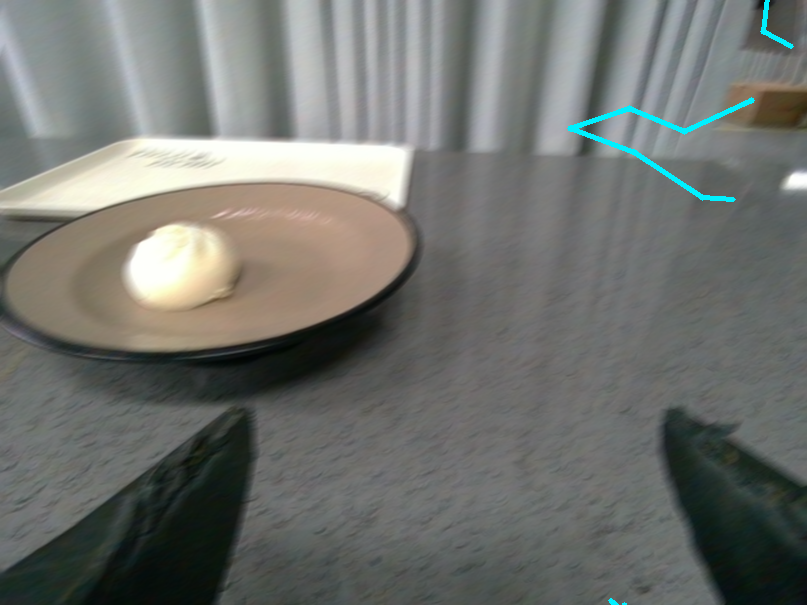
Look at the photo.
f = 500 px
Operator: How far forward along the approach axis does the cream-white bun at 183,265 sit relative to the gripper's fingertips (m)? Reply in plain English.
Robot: That'd be 0.162 m.
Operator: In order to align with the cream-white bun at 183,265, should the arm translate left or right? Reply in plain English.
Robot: Going by the photo, left.
